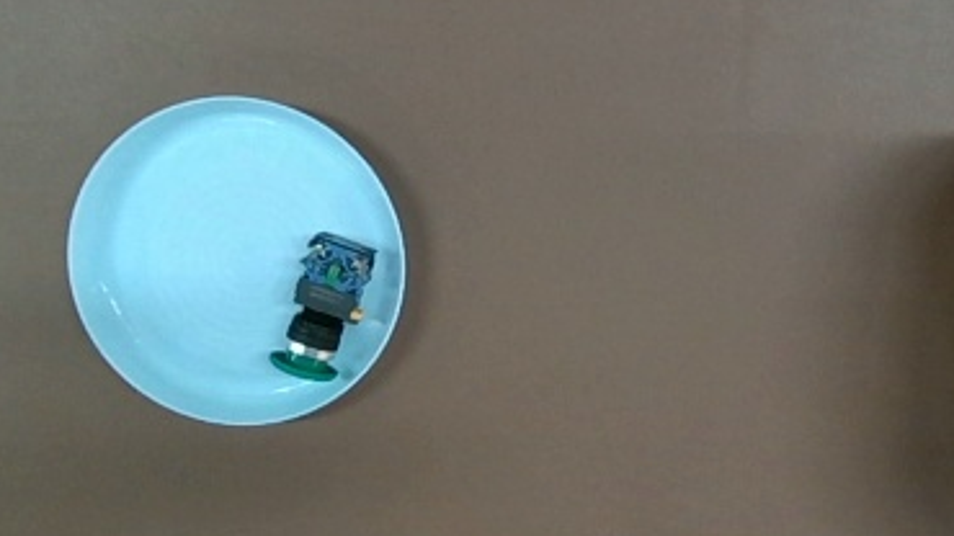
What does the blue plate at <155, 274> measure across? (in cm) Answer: roughly 18.7 cm
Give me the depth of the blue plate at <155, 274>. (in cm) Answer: roughly 56.7 cm
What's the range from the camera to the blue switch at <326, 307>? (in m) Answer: roughly 0.546 m
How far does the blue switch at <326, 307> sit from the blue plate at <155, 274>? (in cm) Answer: roughly 10.7 cm
